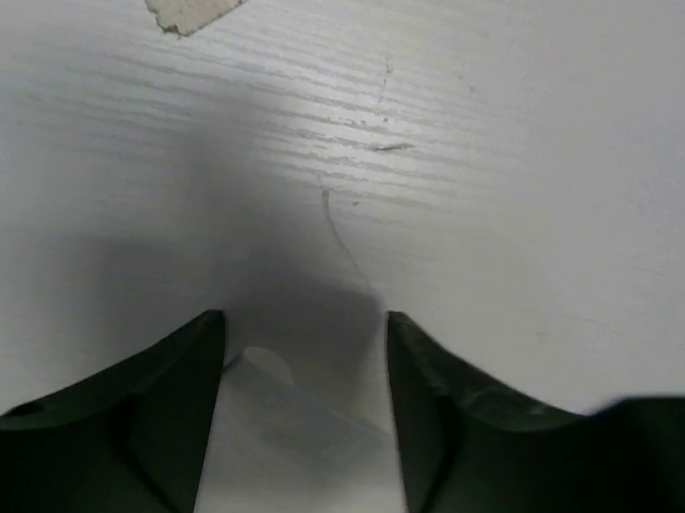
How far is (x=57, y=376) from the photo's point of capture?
14.1 cm

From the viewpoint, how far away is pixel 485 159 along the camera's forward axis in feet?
0.502

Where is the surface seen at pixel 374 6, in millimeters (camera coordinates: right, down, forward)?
(9, -69, 136)

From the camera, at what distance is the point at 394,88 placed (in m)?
0.142

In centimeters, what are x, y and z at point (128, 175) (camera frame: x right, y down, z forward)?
(-5.9, -2.2, 13.2)

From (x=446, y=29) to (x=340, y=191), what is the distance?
0.055 m

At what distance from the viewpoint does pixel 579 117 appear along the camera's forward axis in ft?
0.513

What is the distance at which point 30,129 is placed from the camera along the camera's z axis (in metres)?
0.125

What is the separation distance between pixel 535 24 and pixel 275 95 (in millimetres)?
79

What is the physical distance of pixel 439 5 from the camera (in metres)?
0.139

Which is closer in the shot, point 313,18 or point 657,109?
point 313,18

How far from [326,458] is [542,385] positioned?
82 mm

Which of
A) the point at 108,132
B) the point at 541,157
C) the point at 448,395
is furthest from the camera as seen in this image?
the point at 541,157

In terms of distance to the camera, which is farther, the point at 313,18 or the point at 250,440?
the point at 250,440

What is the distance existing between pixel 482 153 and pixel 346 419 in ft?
0.319

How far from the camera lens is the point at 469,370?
0.318ft

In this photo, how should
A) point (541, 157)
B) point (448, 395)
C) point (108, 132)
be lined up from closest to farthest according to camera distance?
1. point (448, 395)
2. point (108, 132)
3. point (541, 157)

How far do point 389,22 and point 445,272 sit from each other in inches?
3.01

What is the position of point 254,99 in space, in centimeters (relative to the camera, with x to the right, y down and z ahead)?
(-2.5, -4.3, 13.5)

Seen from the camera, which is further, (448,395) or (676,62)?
(676,62)

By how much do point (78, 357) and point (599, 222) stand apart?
0.172m

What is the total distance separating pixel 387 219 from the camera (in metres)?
0.151

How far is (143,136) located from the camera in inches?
5.16
